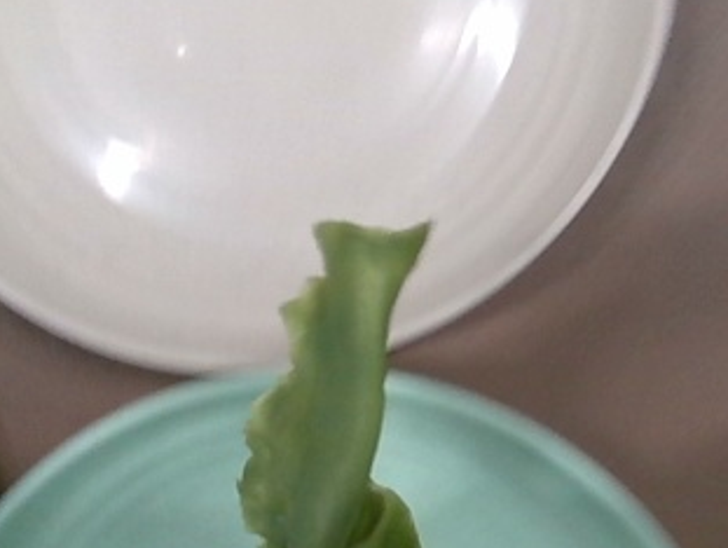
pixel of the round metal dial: Round metal dial not found.
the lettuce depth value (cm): 15
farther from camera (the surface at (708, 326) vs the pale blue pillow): Can't see any pale blue pillow.
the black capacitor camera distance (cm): No black capacitor in this image.
